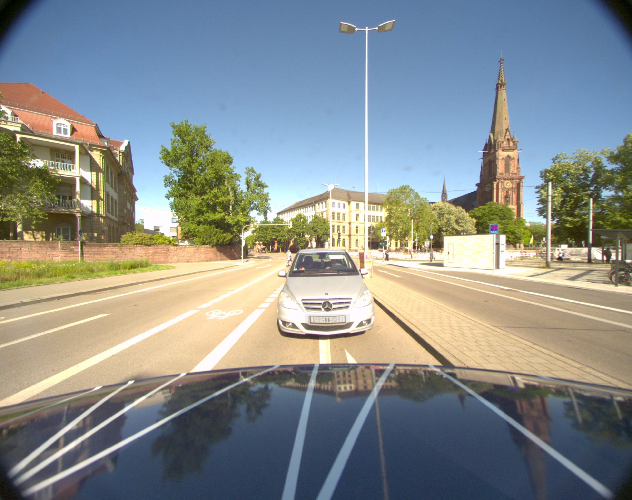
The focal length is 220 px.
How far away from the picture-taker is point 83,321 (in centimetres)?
572

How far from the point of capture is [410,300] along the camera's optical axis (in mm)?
6591

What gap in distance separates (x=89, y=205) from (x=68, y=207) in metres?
1.88

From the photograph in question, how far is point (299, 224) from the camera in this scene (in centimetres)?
7804

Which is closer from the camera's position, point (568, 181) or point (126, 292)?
point (126, 292)

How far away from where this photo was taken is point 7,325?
557cm

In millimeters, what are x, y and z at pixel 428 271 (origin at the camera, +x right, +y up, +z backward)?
(8780, -1476, -17454)

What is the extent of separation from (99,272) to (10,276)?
13.4ft

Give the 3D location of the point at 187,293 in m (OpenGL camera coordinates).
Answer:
(-5.39, -1.71, -9.25)

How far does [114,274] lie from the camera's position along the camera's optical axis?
45.6 feet

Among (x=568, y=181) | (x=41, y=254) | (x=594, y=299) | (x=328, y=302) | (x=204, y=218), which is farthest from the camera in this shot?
(x=568, y=181)

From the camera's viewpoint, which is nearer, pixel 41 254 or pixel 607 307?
pixel 607 307

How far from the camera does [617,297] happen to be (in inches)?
311

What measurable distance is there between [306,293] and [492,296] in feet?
25.8

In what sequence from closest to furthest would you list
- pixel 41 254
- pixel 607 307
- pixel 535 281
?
pixel 607 307 → pixel 535 281 → pixel 41 254

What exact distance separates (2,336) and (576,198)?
64.3m

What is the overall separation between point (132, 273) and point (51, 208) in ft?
72.2

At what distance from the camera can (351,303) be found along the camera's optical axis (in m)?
3.70

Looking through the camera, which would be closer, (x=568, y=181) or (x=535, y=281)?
(x=535, y=281)

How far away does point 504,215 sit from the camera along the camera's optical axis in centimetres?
7700

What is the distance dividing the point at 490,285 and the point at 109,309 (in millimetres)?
15269

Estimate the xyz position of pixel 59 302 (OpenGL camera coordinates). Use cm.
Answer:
(-931, -179, -802)

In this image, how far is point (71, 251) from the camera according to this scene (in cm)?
1973
